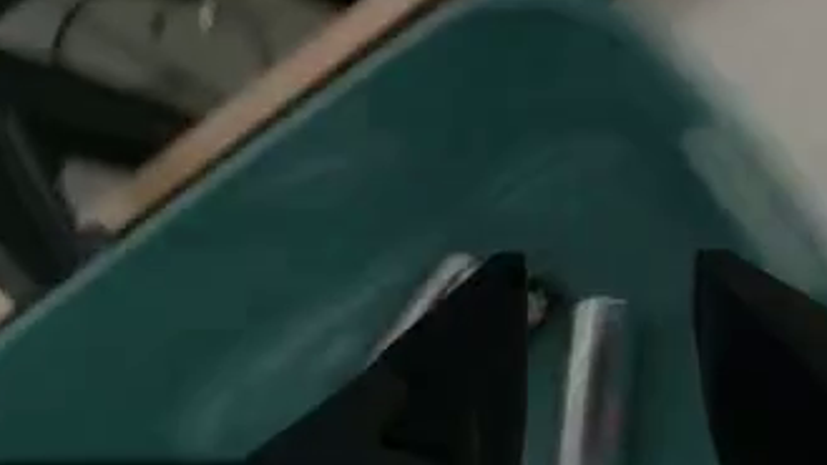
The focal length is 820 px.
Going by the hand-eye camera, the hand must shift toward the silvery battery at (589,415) down.
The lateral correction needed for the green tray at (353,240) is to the left.
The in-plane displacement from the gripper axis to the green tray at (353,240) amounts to 1.9 inches left and 0.9 inches down.
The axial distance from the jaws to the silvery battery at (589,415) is 1.3 inches.
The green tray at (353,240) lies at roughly 6.9 inches from the camera.
